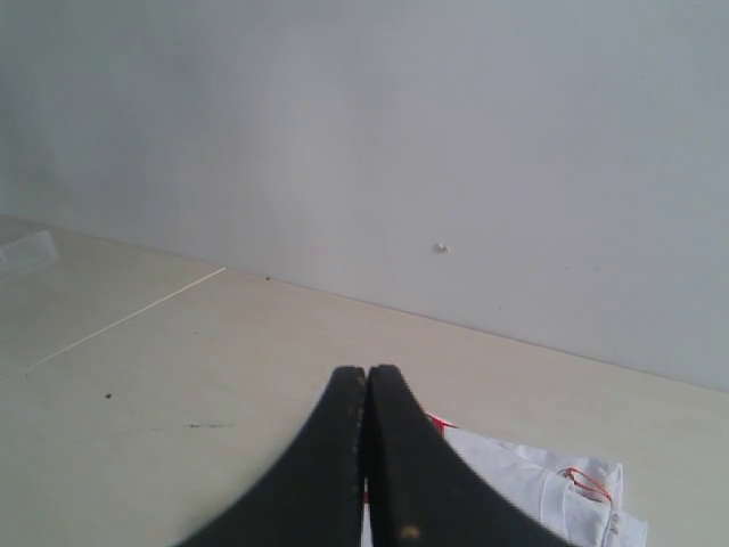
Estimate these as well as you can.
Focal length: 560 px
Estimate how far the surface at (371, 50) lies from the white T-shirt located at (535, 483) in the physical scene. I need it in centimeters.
54.1 centimeters
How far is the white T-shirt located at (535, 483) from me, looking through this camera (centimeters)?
53.9 centimeters
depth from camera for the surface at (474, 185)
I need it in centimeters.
73.7 centimeters
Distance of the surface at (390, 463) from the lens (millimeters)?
80 millimeters
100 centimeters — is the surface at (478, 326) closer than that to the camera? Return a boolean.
true
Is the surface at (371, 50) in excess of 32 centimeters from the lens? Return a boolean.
true
